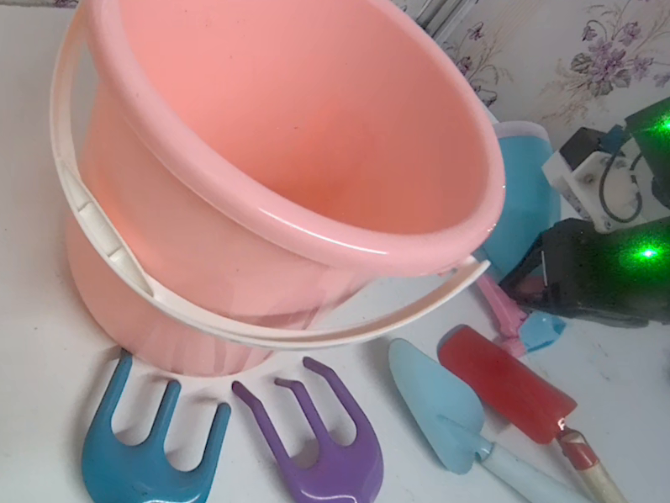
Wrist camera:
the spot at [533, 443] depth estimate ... 50.8 cm
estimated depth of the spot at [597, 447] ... 54.9 cm
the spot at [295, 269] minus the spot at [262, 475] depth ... -10.6 cm
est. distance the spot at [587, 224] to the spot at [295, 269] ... 34.7 cm
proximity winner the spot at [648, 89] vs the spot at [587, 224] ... the spot at [587, 224]
